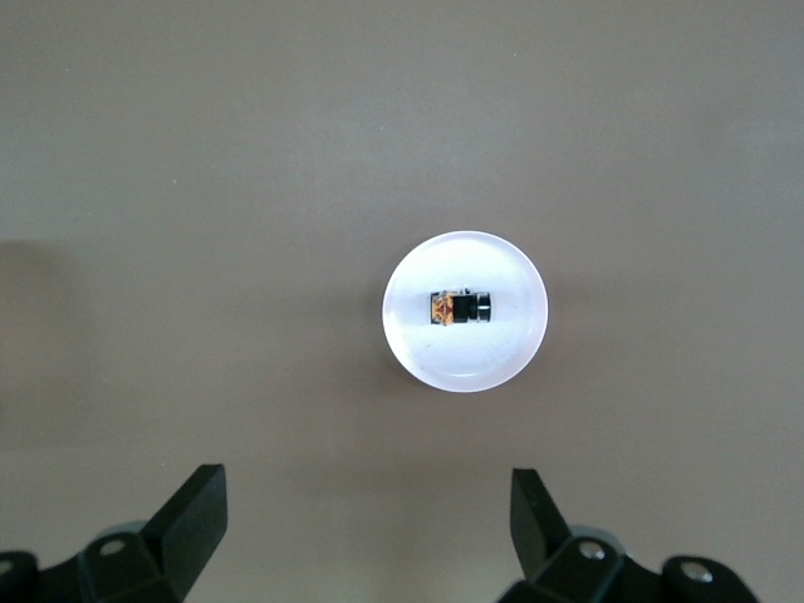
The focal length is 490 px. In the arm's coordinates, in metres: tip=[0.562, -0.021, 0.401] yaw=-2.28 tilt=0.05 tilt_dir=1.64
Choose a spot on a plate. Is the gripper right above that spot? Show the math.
Plate: pixel (472, 357)
Spot straight below the gripper: (405, 302)
Error right in the picture ≈ 0.078 m
Error up in the picture ≈ -0.066 m
Picture right, in the arm's axes = (cos(yaw), sin(yaw)) = (cos(-2.28), sin(-2.28)) = (-0.651, -0.759)
Picture up, in the arm's axes = (-sin(yaw), cos(yaw)) = (0.759, -0.651)
Move = error right * picture right + error up * picture up = 0.078 * (-0.651, -0.759) + (-0.066) * (0.759, -0.651) = (-0.101, -0.016) m
Target = tip + move = (0.562, -0.021) + (-0.101, -0.016) = (0.461, -0.037) m
Distance to move = sqrt((-0.101)^2 + (-0.016)^2) = 0.102 m
Lined up (within 0.02 m)? 0.102 >= 0.02, so no
